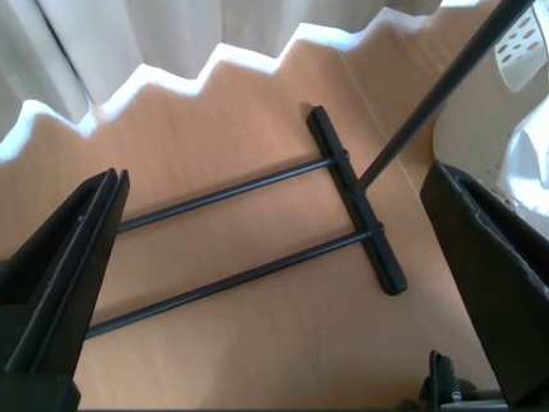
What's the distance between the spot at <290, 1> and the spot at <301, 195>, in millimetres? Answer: approx. 381 mm
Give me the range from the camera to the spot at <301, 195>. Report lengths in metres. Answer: approx. 0.845 m
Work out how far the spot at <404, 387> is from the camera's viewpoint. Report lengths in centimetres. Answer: approx. 74.3 cm
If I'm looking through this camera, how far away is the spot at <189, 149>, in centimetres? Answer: approx. 85.3 cm
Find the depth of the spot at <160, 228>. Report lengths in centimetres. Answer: approx. 79.0 cm
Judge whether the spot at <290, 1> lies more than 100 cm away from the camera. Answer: no
